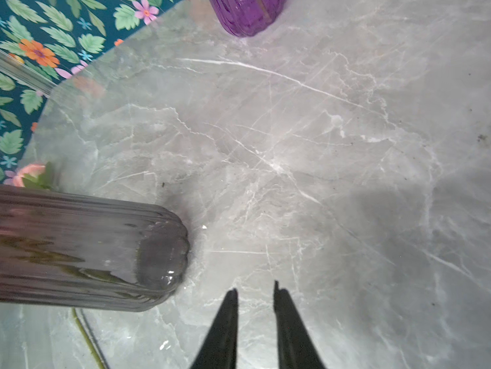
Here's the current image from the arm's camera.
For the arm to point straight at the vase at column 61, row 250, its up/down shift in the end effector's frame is 38mm down.
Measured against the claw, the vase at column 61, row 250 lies left.
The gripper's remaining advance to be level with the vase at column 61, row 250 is 67mm.
